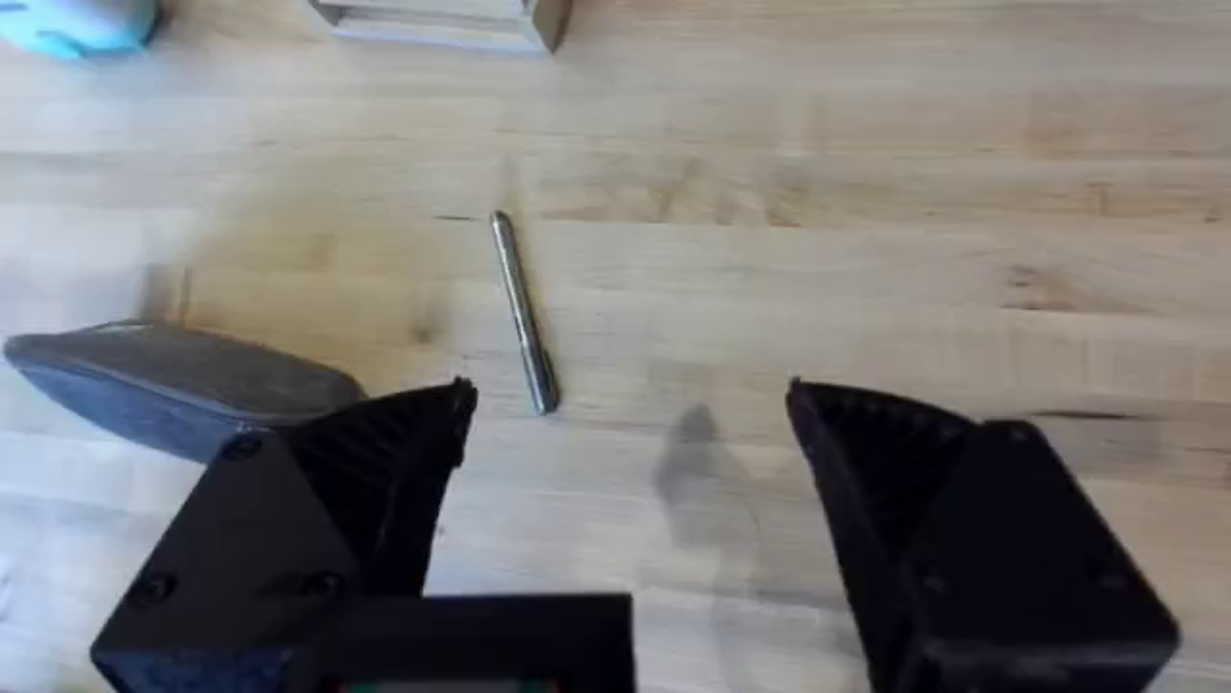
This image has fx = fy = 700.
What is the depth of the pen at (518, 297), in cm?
48.3
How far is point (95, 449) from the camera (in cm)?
53.1
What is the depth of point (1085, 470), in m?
0.383
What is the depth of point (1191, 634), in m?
0.360
